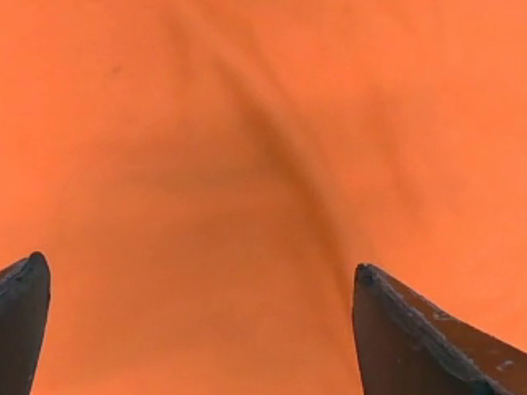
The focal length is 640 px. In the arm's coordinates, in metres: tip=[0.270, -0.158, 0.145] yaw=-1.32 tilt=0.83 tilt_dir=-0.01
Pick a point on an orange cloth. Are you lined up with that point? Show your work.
Orange cloth: pixel (217, 56)
Spot straight below the gripper: (130, 212)
Error right in the image ≈ 0.037 m
Error up in the image ≈ 0.069 m
Image right, in the arm's axes = (cos(yaw), sin(yaw)) = (cos(-1.32), sin(-1.32)) = (0.248, -0.969)
Image up, in the arm's axes = (-sin(yaw), cos(yaw)) = (0.969, 0.248)
Move = error right × image right + error up × image up = 0.037 × (0.248, -0.969) + 0.069 × (0.969, 0.248) = (0.076, -0.019) m
New position = tip + move = (0.270, -0.158) + (0.076, -0.019) = (0.346, -0.177) m
Length of the move = √(0.076² + (-0.019)²) = 0.078 m
Lined up (within 0.02 m)? 0.078 ≥ 0.02, so no
